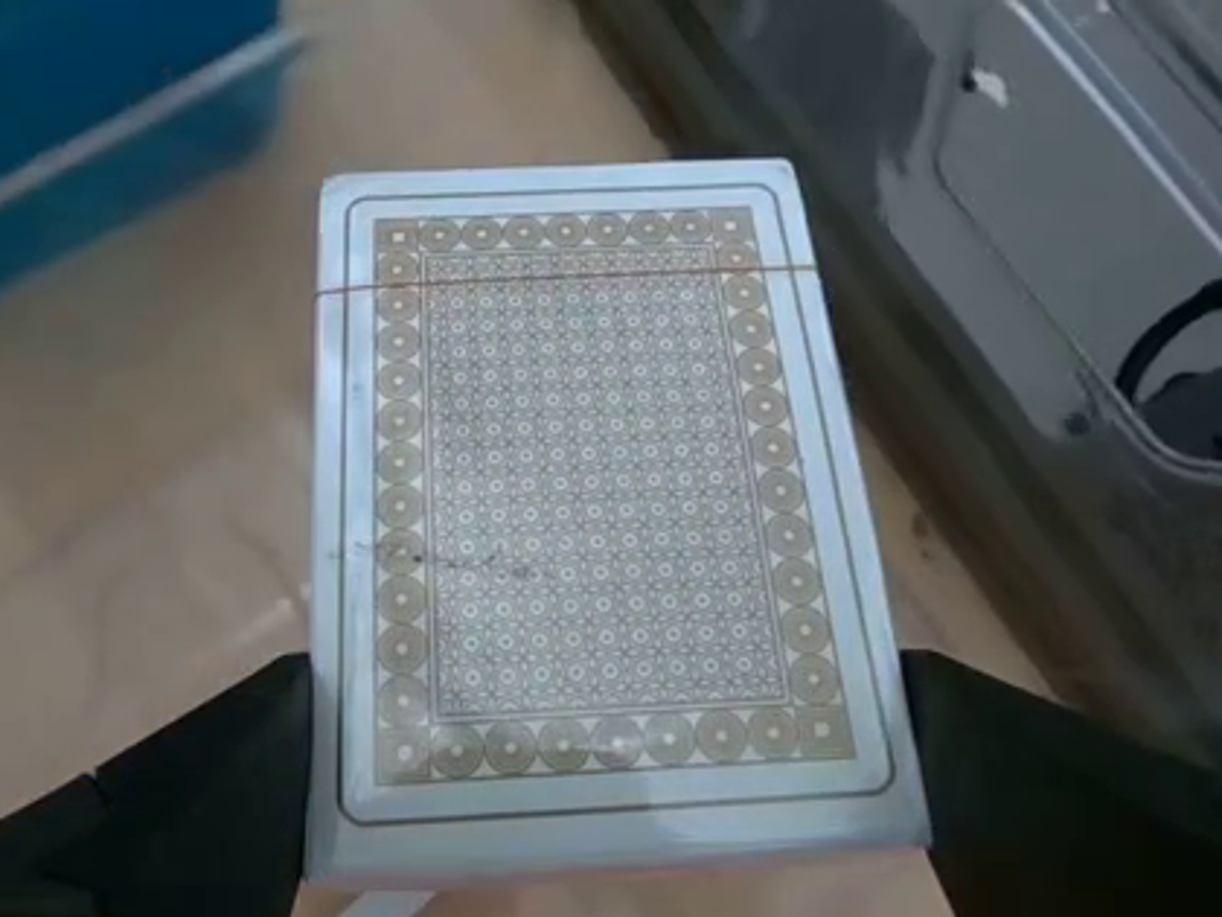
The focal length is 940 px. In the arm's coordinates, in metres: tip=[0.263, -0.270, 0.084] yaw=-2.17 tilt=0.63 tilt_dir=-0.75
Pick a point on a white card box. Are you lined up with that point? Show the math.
White card box: pixel (580, 499)
Spot straight below the gripper: (604, 688)
Offset right in the image ≈ -0.003 m
Offset up in the image ≈ 0.021 m
Image right, in the arm's axes = (cos(yaw), sin(yaw)) = (cos(-2.17), sin(-2.17)) = (-0.564, -0.826)
Image up, in the arm's axes = (-sin(yaw), cos(yaw)) = (0.826, -0.564)
Move = offset right · image right + offset up · image up = -0.003 · (-0.564, -0.826) + 0.021 · (0.826, -0.564) = (0.019, -0.009) m
New position = tip + move = (0.263, -0.270) + (0.019, -0.009) = (0.282, -0.279) m
Distance to move = √(0.019² + (-0.009)²) = 0.021 m
Lined up (within 0.02 m)? 0.021 ≥ 0.02, so no
